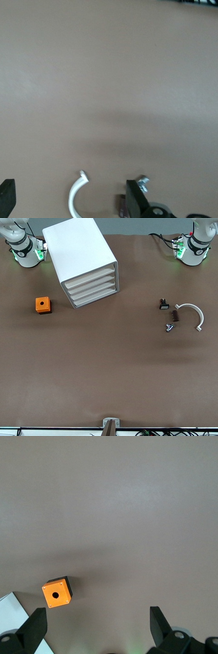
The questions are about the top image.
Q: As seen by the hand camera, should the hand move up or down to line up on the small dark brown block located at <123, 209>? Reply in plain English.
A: In image space, the end effector points at the small dark brown block located at <123, 209> after moving down.
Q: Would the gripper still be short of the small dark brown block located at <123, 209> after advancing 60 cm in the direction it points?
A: no
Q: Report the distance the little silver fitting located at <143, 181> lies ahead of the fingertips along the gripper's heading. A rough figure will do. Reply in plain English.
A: Looking down the gripper's axis, the fingertips are behind the little silver fitting located at <143, 181> by 35 cm.
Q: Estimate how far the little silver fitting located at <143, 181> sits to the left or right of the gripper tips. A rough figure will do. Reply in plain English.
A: Centering the tool tip on the little silver fitting located at <143, 181> calls for a sideways translation of 18 cm to the right.
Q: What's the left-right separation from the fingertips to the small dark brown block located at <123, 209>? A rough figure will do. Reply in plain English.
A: The arm's lateral step to align the jaws with the small dark brown block located at <123, 209> is 13 cm to the right.
